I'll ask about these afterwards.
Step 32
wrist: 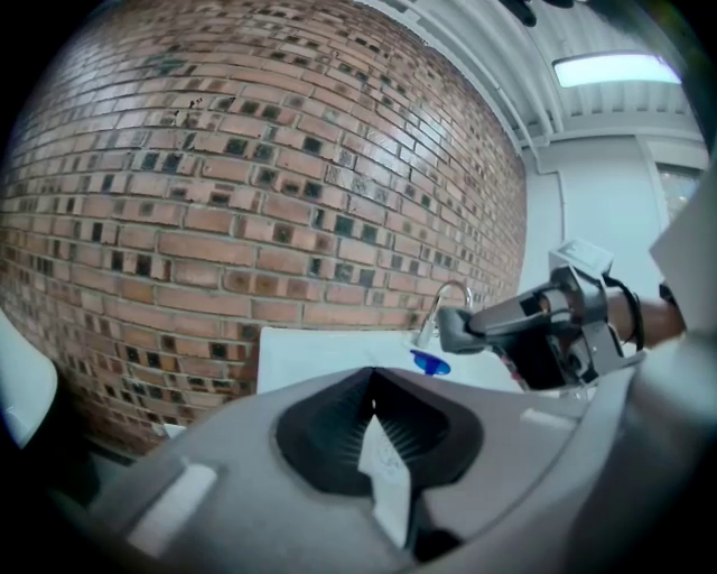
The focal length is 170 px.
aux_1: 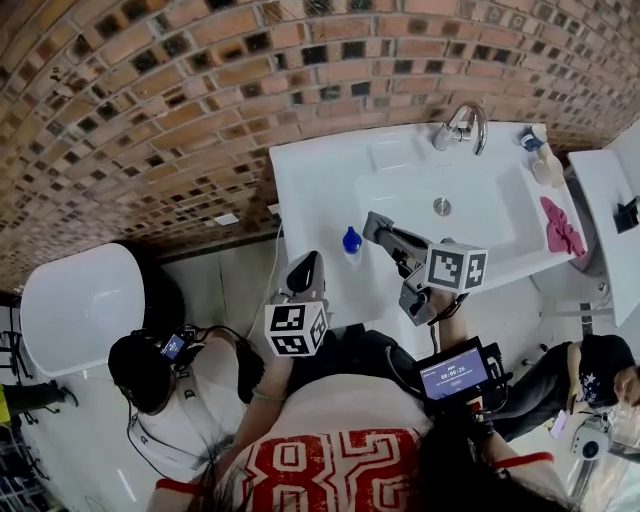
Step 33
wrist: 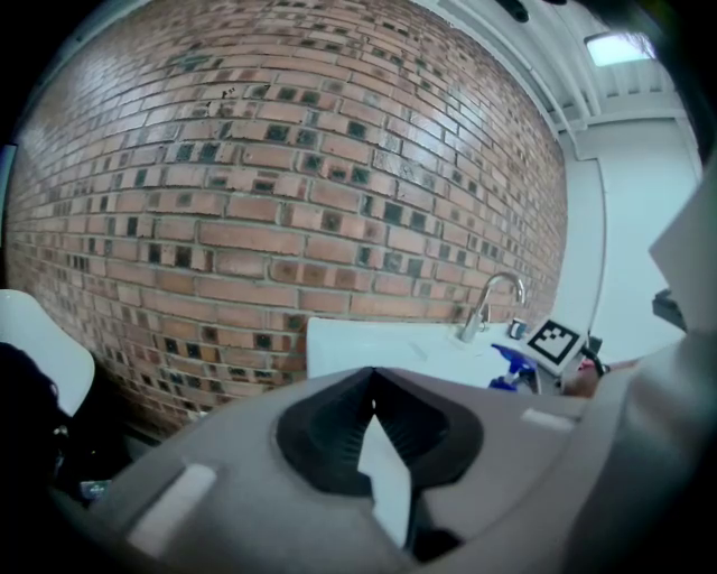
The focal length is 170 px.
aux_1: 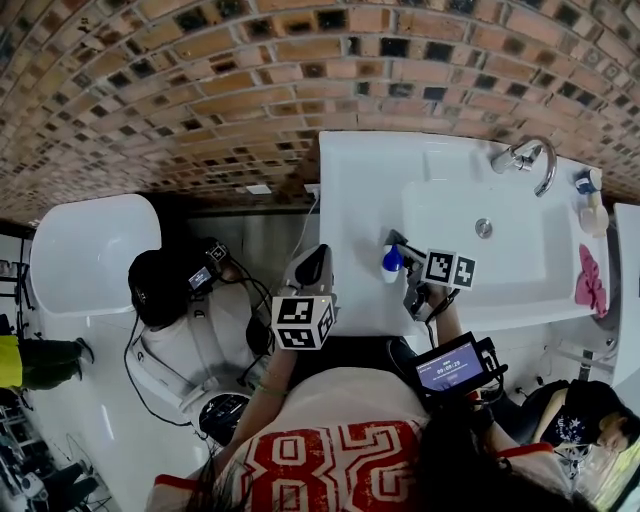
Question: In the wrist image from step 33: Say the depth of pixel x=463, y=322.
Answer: ~57.5cm.

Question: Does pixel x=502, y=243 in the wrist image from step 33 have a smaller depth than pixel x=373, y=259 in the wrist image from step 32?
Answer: No.

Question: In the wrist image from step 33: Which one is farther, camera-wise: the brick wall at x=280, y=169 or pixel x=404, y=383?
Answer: The brick wall at x=280, y=169.

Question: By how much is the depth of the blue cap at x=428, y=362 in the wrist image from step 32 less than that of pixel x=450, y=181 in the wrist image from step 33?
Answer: 28.6cm.

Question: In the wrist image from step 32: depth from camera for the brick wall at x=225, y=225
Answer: ~29.4cm.

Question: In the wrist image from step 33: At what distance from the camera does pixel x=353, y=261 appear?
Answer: ~39.6cm.

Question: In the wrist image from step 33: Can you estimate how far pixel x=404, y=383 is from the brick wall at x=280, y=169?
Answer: ~42.1cm.

